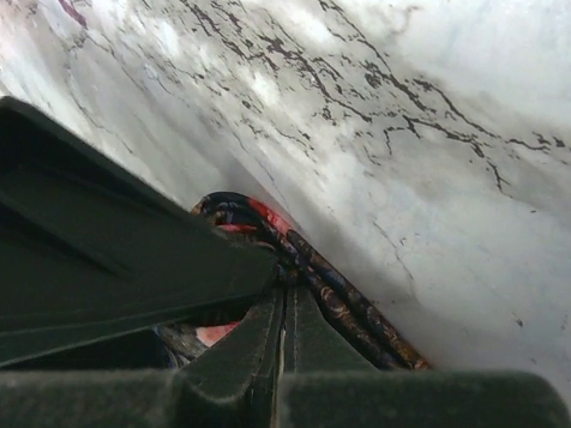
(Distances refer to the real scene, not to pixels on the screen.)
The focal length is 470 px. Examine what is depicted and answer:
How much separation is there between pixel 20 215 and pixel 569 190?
0.114 meters

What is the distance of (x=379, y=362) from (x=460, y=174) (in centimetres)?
6.7

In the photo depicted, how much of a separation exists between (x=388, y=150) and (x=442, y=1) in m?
0.031

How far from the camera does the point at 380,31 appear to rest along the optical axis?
8.3 cm

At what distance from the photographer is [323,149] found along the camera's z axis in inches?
4.35

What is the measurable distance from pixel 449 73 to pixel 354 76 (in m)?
0.021

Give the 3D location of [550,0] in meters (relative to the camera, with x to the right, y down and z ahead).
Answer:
(0.035, -0.028, 0.060)

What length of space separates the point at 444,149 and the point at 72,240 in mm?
87

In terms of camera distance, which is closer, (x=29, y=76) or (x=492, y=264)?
(x=492, y=264)

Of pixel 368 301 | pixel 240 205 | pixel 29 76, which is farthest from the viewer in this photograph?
pixel 29 76

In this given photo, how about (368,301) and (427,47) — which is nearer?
(427,47)

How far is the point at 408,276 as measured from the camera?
0.110 m

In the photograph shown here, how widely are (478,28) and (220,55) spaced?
2.82 inches

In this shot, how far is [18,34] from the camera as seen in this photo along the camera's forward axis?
0.249 meters

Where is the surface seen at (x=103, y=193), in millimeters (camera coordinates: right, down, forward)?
(-49, -5, 130)

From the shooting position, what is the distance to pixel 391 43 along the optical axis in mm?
82

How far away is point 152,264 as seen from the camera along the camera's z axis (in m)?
0.122

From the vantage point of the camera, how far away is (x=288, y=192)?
13.1cm

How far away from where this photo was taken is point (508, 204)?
80 millimetres

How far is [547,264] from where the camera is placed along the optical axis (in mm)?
80

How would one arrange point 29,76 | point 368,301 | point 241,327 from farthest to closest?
point 29,76 > point 368,301 > point 241,327

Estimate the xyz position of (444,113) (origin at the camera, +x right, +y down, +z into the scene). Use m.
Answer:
(0.028, -0.017, 0.081)

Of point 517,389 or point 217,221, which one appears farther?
point 217,221
